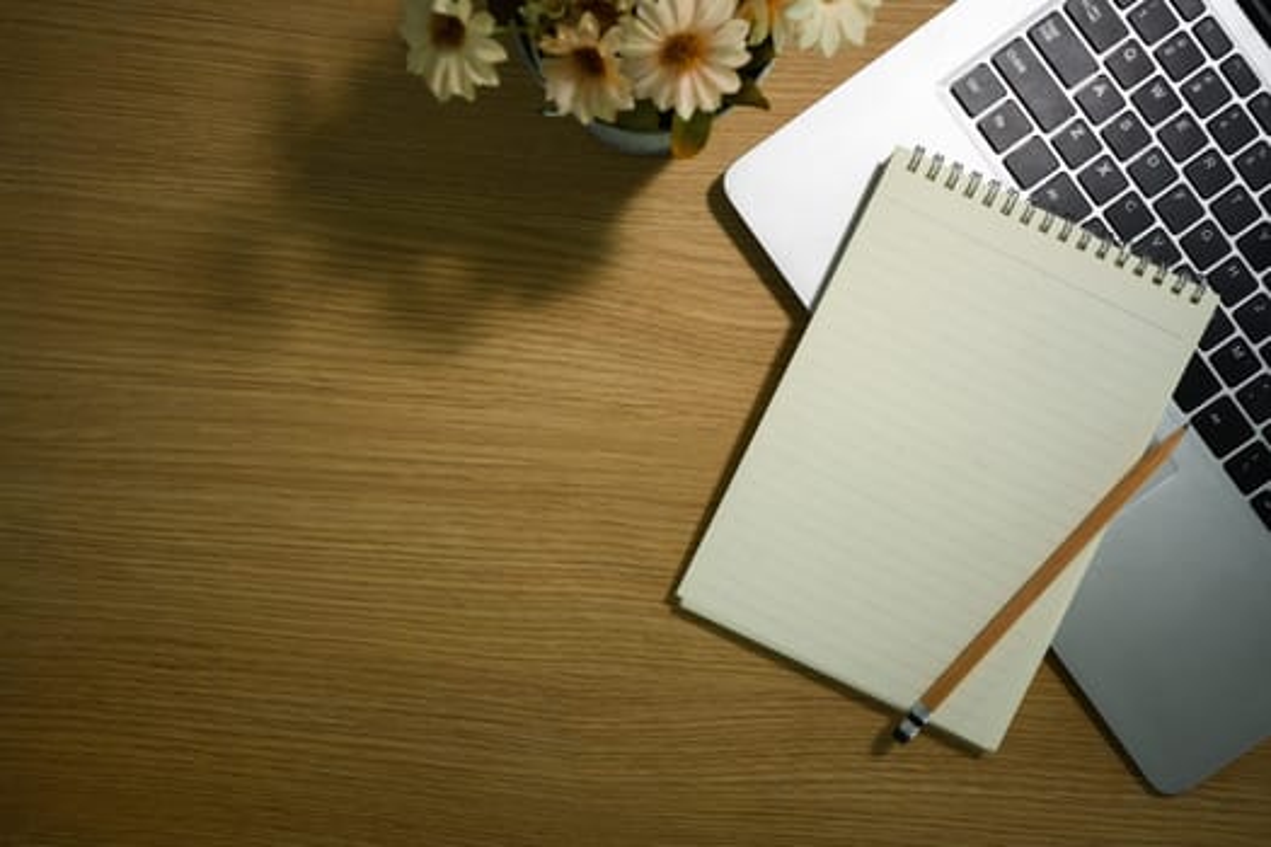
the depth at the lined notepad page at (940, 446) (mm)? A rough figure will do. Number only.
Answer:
715
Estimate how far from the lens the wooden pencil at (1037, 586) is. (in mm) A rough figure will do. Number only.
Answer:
708
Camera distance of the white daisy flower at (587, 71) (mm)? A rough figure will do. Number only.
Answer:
607
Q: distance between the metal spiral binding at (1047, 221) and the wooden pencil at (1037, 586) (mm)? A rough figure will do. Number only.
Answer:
153
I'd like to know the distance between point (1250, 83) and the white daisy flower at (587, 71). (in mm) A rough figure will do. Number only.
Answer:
299
